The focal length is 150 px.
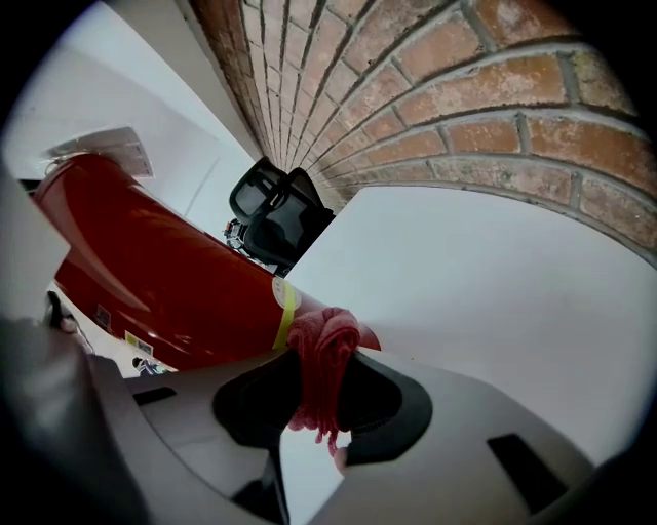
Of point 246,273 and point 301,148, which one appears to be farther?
point 301,148

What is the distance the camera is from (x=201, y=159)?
5.566ft

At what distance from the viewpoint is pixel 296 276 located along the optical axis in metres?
0.57

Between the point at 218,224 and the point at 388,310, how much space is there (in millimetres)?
2796

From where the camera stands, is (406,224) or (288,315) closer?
(288,315)

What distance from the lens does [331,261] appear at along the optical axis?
43.1 cm

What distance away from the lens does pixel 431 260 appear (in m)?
0.20

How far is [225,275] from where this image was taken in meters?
0.10

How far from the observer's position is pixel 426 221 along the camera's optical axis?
0.806 feet

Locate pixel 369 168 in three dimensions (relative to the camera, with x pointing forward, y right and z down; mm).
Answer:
(417, 138, -316)

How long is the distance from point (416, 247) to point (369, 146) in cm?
28.9

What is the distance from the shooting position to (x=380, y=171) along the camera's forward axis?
0.39 m

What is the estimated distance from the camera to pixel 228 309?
93 mm

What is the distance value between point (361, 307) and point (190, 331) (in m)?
0.24

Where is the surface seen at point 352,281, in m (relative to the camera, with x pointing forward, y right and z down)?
(0.319, 0.059, 0.022)

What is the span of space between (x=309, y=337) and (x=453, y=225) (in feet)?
0.88

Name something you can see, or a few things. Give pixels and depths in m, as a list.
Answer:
- bunched red cloth [320,370]: 0.082 m

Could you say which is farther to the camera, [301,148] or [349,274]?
[301,148]
